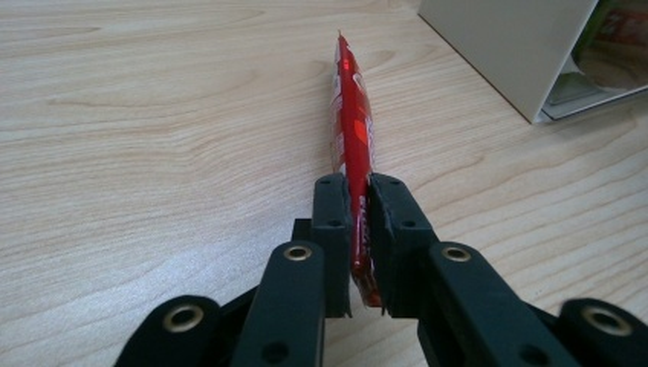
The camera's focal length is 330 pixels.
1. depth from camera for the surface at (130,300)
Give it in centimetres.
Maybe 10.9cm.
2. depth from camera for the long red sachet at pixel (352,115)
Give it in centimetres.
Maybe 13.1cm.
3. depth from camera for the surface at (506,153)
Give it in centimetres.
Maybe 18.0cm.
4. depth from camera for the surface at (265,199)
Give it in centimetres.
Maybe 13.9cm.
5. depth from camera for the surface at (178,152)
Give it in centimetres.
Maybe 14.5cm.
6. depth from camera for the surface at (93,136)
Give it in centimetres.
Maybe 14.2cm.
